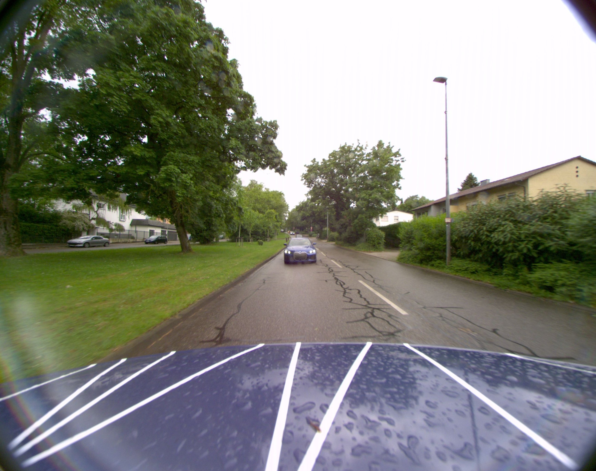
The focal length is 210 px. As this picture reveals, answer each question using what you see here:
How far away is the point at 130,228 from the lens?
143 ft

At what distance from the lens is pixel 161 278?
7.33 meters

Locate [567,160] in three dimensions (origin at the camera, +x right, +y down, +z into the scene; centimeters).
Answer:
(2816, -806, 2198)

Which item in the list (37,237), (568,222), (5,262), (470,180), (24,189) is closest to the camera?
(568,222)

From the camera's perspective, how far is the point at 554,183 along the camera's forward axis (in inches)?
839

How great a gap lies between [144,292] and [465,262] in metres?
11.9

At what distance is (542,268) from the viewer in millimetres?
6082

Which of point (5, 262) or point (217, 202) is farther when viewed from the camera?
point (217, 202)

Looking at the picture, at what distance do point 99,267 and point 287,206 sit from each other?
2309 inches

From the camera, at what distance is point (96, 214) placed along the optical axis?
35885 millimetres

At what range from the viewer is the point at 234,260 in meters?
12.5

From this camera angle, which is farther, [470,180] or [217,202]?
[470,180]

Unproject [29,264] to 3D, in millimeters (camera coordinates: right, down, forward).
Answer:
(-11699, 1155, 9065)

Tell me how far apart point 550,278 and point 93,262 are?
17395 mm

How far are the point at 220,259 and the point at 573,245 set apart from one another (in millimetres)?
14176

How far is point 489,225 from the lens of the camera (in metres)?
7.60

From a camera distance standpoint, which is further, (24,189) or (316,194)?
(316,194)

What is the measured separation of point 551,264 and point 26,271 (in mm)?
17218

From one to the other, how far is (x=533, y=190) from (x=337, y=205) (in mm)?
21906

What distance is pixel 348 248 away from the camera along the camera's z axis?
83.9 ft

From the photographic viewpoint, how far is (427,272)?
9.87m

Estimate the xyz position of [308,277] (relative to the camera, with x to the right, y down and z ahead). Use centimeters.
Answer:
(39, 161, 841)

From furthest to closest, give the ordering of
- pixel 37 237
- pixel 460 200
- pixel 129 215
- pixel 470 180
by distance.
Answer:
pixel 470 180 → pixel 129 215 → pixel 460 200 → pixel 37 237
